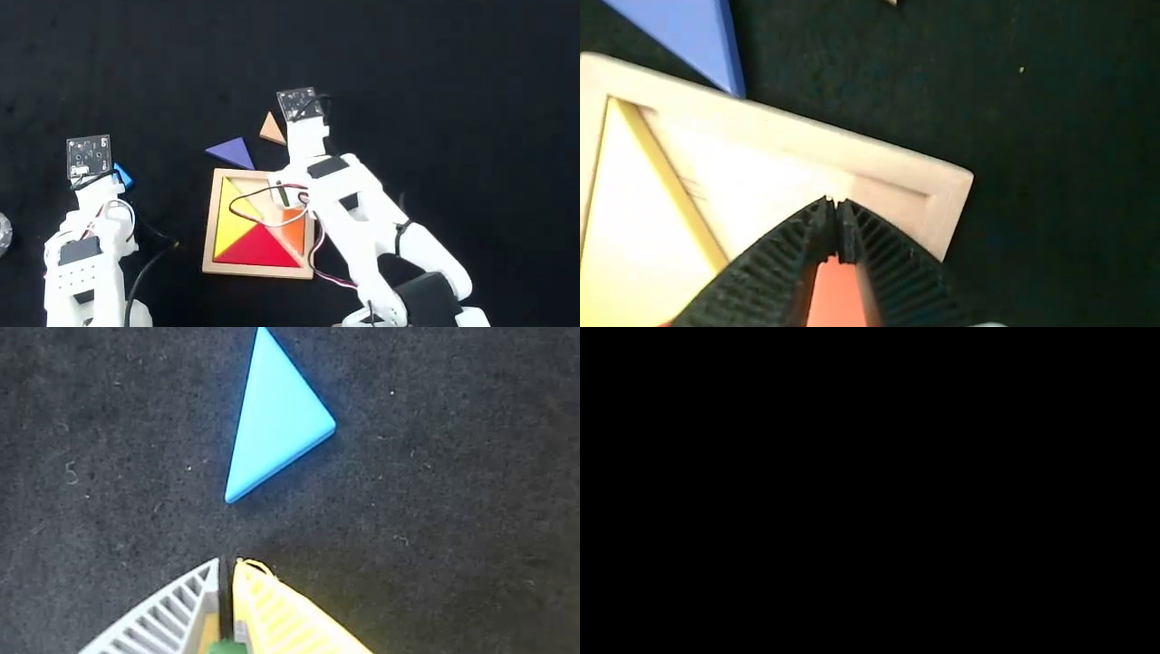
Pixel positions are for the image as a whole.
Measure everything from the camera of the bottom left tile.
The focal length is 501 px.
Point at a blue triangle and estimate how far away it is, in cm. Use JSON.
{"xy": [273, 416], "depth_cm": 12.6}
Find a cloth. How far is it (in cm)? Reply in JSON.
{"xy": [43, 373], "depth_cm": 14.2}
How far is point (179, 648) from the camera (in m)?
0.097
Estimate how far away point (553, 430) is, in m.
0.129
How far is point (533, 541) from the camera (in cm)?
12.7
